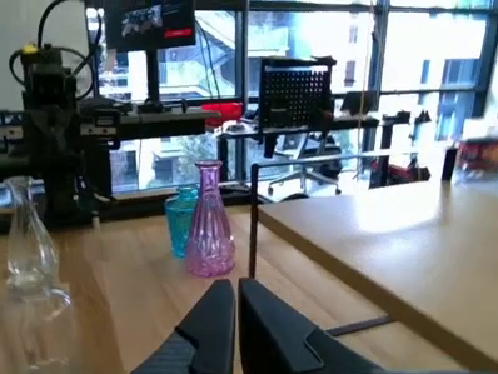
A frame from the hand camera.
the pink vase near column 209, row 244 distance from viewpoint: 52.5 cm
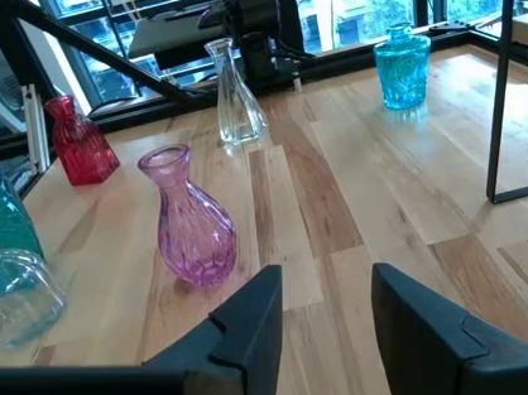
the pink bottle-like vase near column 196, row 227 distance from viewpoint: 30.4 cm
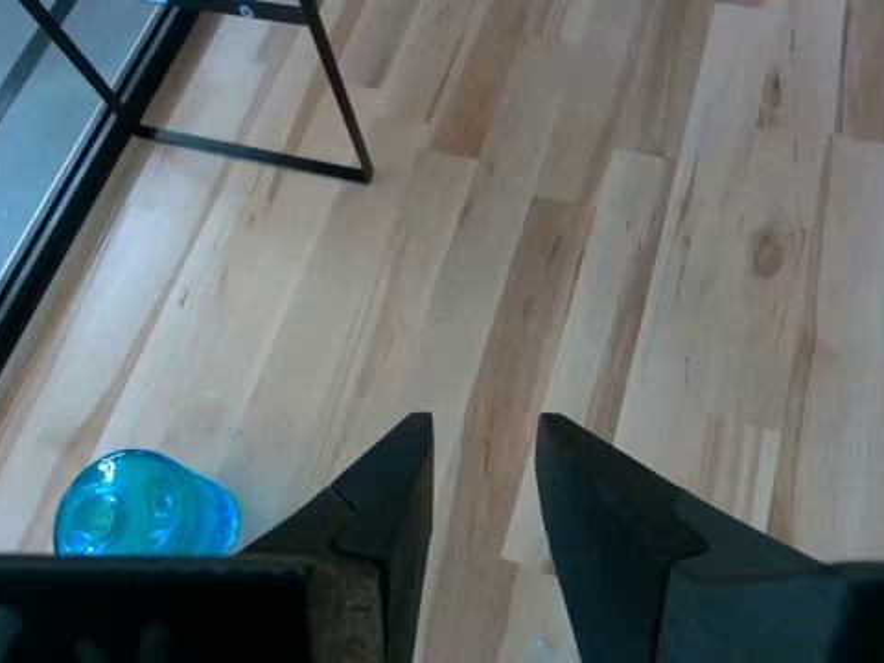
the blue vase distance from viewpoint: 28.2 cm
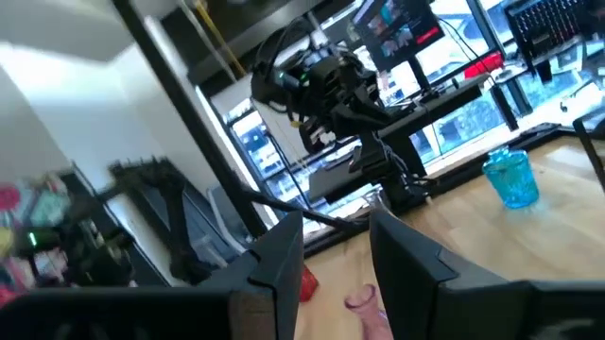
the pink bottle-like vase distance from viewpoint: 31.4 cm
